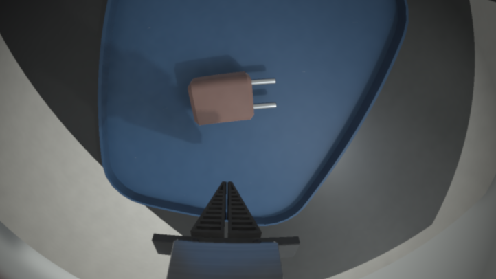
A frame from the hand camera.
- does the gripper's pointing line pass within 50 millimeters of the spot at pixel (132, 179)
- No
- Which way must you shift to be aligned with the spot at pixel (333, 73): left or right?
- Right
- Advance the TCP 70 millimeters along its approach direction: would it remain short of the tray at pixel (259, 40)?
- No
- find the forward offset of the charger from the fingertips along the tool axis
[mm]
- 13 millimeters
